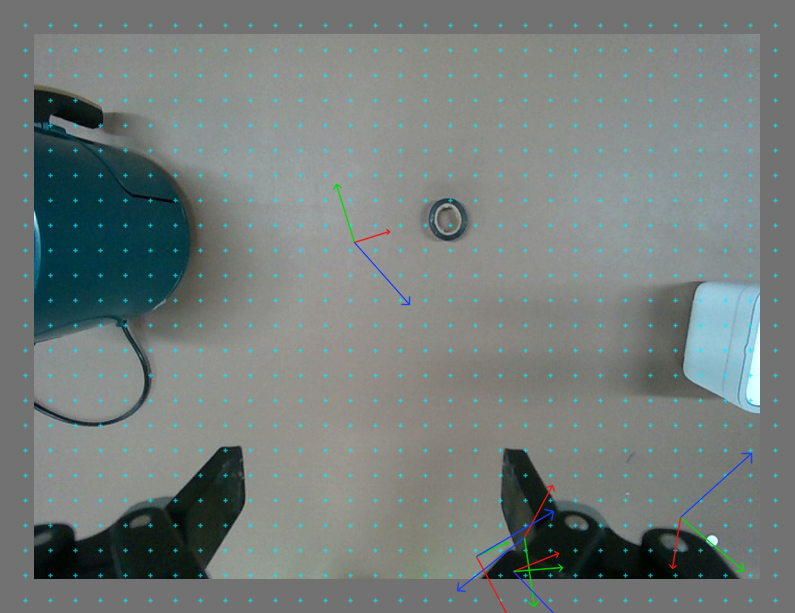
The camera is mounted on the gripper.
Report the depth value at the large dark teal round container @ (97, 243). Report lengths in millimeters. 420 mm
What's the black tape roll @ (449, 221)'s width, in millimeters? 53 mm
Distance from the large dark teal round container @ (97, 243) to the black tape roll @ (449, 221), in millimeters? 405 mm
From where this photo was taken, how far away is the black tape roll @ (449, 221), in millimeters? 597 mm
